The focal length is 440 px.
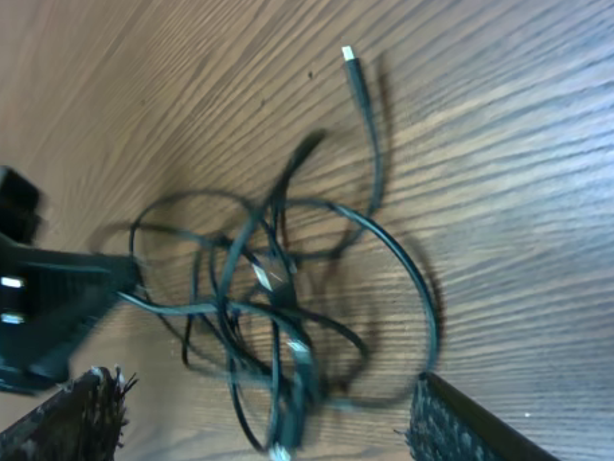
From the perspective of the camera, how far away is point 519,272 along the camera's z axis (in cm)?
19.5

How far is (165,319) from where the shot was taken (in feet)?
1.270

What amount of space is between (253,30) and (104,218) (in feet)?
0.906

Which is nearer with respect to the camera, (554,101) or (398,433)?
(554,101)

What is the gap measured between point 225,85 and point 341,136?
4.40 inches

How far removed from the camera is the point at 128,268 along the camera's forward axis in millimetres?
233

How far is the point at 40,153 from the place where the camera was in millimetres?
570

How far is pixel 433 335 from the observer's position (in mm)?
222

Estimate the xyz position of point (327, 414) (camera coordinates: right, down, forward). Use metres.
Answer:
(0.012, 0.115, 0.272)

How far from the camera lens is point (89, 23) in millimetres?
444

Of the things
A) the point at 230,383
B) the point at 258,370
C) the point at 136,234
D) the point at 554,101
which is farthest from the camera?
the point at 136,234

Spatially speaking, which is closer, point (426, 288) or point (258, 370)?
point (426, 288)

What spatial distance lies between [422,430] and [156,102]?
353 millimetres

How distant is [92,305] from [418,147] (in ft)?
0.625

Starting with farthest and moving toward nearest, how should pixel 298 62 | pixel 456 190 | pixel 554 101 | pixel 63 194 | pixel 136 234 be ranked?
pixel 63 194
pixel 136 234
pixel 298 62
pixel 456 190
pixel 554 101

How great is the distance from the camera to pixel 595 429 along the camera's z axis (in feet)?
0.595

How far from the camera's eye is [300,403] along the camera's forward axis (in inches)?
11.07

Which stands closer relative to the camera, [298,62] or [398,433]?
[398,433]

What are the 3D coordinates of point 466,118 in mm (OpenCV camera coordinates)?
(72, -51, 204)

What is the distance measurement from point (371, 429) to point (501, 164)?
160 mm

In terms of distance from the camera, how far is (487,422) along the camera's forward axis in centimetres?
7.3

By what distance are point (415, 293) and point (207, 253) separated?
0.174 meters

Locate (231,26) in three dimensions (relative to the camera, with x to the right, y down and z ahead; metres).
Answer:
(-0.053, -0.142, 0.300)
